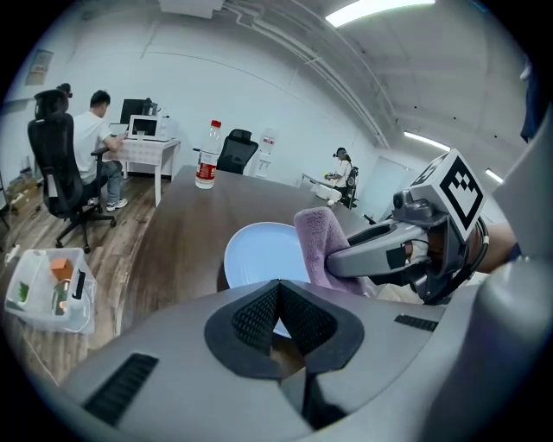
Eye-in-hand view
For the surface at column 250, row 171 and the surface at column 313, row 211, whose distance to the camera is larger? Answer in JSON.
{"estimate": "surface at column 250, row 171"}

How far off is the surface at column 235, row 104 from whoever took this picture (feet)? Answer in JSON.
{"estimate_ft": 6.2}

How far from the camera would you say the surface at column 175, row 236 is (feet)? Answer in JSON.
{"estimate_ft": 0.7}

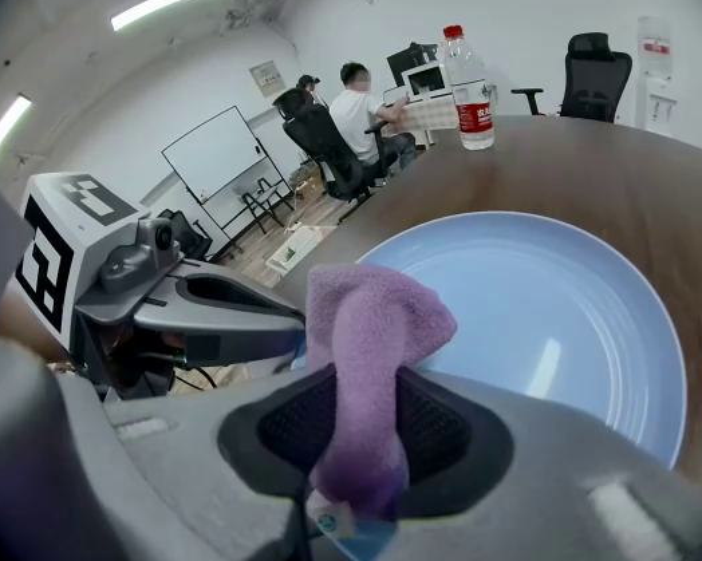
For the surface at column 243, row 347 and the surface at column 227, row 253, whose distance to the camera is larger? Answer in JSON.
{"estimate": "surface at column 227, row 253"}

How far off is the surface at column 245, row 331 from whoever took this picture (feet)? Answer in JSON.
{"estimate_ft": 0.4}

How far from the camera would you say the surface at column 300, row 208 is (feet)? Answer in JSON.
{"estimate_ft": 9.3}

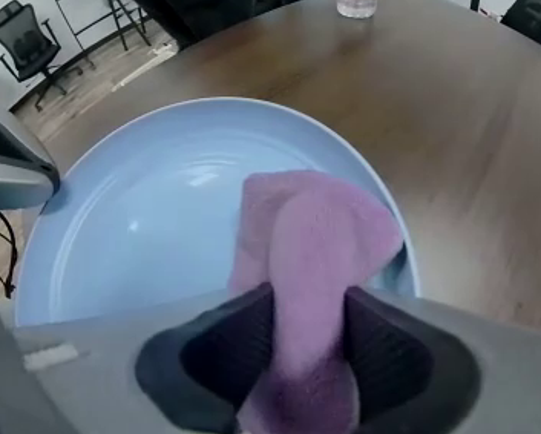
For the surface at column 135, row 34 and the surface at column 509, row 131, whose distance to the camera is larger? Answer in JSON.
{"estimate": "surface at column 135, row 34"}

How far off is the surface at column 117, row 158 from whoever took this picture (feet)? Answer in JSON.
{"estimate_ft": 0.6}

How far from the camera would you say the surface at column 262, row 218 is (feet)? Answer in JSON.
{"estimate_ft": 0.4}

